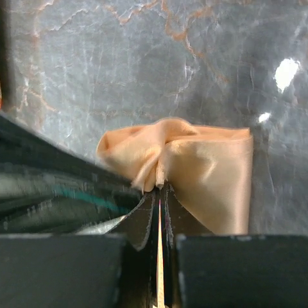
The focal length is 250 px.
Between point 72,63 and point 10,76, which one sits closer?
point 72,63

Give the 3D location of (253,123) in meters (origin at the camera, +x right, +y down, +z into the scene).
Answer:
(0.047, -0.014, 0.116)

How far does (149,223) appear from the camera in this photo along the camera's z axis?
3.47 inches

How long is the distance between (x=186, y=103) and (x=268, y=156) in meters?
0.053

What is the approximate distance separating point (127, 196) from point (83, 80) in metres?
0.131

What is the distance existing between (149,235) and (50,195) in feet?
0.158

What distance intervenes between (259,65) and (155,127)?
0.056m

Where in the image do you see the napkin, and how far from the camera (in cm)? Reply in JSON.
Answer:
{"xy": [210, 167], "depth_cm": 12.2}

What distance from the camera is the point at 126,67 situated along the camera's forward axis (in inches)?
6.71

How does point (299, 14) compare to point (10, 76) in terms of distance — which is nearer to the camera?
point (299, 14)

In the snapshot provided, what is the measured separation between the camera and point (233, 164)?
11.8cm

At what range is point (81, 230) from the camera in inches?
4.61

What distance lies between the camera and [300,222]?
0.359 feet

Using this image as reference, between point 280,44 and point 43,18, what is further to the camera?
point 43,18

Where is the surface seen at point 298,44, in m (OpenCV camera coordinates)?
(0.057, -0.044, 0.097)

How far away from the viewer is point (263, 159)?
0.381 feet

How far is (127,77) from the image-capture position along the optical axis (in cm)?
17.1

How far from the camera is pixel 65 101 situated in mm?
238
